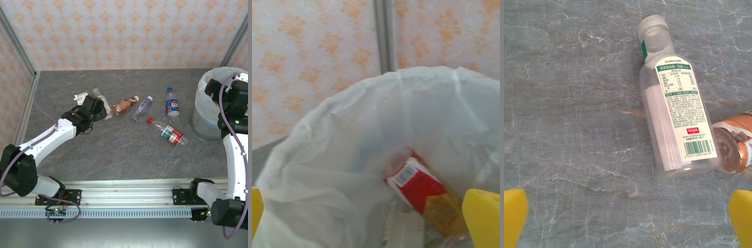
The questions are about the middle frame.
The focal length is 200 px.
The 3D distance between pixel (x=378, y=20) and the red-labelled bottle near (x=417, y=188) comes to 39 cm.
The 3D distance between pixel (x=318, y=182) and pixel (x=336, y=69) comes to 39 cm.
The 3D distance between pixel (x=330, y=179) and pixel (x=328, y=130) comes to 6 cm.
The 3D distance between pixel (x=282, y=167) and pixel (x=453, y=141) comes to 22 cm.
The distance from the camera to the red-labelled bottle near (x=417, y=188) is 28 cm.
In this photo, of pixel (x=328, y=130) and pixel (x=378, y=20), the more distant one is pixel (x=378, y=20).
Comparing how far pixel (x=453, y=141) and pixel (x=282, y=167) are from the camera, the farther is pixel (x=453, y=141).
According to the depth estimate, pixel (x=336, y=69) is 53 cm from the camera.
